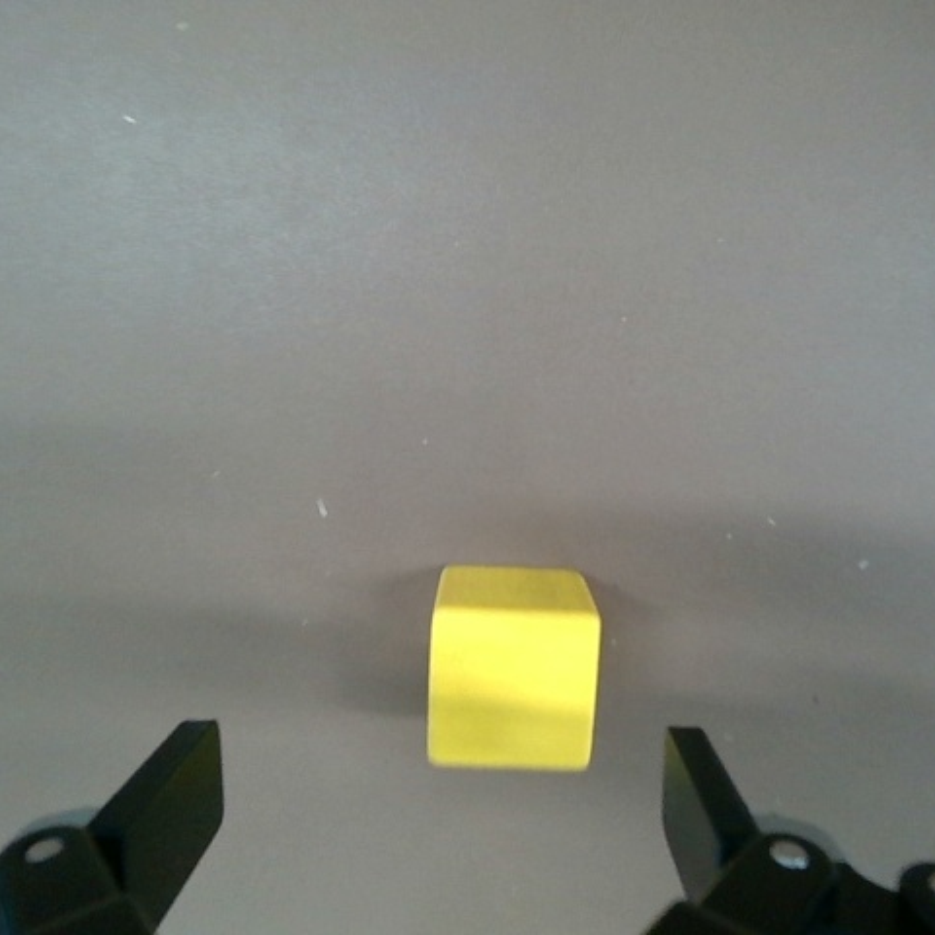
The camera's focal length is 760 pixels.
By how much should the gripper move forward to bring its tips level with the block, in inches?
2.3
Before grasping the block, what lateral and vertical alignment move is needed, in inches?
right 0.6, up 0.2
